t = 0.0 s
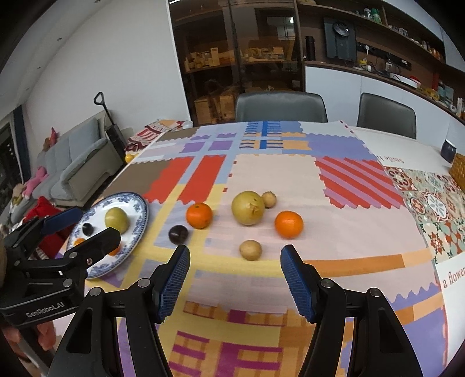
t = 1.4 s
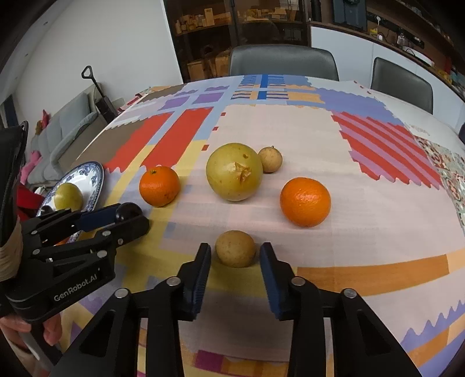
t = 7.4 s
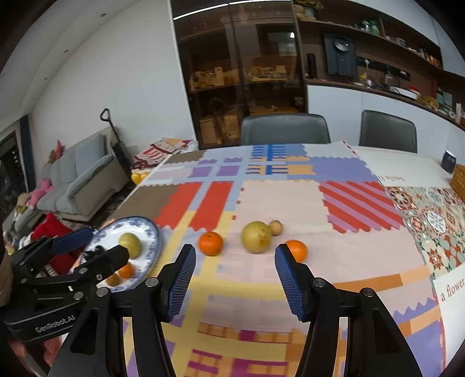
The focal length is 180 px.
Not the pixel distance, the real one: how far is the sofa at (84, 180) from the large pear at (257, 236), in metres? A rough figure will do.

Just about 1.88 metres.

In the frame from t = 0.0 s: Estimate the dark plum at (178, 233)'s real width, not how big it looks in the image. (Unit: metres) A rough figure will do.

Around 0.03 metres, I'd say.

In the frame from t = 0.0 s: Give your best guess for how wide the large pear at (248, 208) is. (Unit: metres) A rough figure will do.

I'd say 0.05 metres.

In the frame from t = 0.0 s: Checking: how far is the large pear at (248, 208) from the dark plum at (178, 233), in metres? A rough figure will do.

Best guess: 0.11 metres.

